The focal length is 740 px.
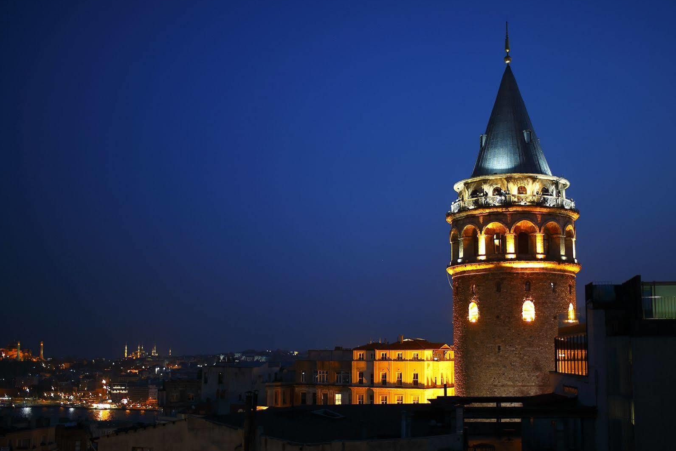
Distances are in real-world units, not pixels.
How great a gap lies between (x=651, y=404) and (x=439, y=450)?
7547mm

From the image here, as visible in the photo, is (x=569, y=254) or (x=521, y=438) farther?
(x=569, y=254)

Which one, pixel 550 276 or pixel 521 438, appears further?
pixel 550 276

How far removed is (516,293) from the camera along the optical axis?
40634 millimetres

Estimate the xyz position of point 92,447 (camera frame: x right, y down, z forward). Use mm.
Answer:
(-9559, 8670, 29240)

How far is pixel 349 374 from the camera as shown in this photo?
66.9 m

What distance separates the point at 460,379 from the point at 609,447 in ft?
49.9

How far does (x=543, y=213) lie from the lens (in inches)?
1632

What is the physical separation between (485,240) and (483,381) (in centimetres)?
787

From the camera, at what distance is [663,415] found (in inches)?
970

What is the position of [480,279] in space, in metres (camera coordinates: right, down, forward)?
(8.06, 3.02, 41.66)

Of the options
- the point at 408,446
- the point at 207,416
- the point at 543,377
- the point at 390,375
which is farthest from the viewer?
the point at 390,375

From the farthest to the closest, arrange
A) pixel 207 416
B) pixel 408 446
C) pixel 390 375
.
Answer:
pixel 390 375 → pixel 207 416 → pixel 408 446

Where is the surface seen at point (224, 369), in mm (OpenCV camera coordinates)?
(-10872, 13819, 71790)

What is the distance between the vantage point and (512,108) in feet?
146

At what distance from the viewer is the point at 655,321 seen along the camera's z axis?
83.6 feet

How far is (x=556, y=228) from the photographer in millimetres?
41469

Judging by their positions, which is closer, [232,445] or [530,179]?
[232,445]

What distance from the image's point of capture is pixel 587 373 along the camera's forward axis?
100.0 feet

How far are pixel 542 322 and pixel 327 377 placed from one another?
1243 inches

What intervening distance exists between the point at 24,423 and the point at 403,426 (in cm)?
4845

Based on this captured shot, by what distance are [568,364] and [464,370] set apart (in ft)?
23.6

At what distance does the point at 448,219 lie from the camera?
1750 inches
